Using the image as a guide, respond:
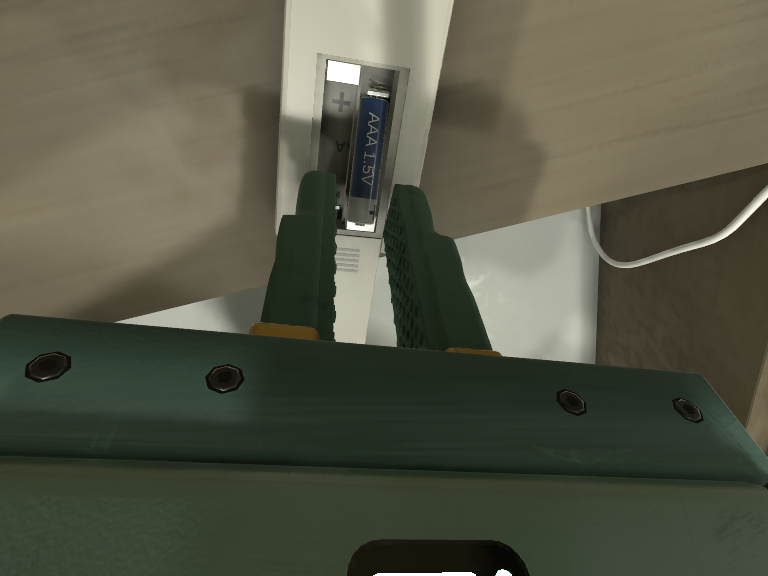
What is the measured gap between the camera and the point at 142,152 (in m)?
0.167

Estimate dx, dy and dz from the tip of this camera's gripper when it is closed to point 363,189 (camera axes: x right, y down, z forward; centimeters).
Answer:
(0.1, -0.7, 0.9)

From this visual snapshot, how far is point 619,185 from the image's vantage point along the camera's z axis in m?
0.199

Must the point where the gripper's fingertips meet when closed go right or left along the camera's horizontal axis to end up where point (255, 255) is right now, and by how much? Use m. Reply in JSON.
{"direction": "left", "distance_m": 0.047}

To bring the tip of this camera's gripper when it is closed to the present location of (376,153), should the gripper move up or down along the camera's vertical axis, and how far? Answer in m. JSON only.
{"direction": "up", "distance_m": 0.019}

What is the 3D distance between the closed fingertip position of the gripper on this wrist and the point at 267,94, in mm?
57

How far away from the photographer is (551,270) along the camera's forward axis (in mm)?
712

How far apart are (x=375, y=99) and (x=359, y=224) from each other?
0.043m

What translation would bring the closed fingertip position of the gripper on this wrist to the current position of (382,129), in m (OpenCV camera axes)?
(0.007, -0.028, 0.007)

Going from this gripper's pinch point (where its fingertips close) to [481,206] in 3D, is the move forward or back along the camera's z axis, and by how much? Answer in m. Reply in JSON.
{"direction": "forward", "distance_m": 0.045}

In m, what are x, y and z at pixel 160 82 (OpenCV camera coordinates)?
(-0.079, -0.072, 0.157)

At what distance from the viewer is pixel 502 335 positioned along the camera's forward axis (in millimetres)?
760

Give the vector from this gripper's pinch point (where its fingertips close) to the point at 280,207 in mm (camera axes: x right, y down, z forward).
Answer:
(-30, -1, 13)

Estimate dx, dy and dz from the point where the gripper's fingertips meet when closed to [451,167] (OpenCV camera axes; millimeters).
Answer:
(36, -22, 35)

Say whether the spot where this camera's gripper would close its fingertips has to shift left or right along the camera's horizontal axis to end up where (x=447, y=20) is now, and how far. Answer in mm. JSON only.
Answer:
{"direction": "right", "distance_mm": 28}

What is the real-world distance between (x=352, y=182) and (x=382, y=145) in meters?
0.017

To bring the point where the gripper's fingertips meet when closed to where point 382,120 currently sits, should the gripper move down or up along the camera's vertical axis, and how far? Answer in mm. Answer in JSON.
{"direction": "up", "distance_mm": 30}

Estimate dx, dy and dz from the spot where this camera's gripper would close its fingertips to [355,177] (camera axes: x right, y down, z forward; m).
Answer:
(-0.002, -0.011, 0.009)

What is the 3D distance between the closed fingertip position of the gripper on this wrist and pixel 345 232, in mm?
24
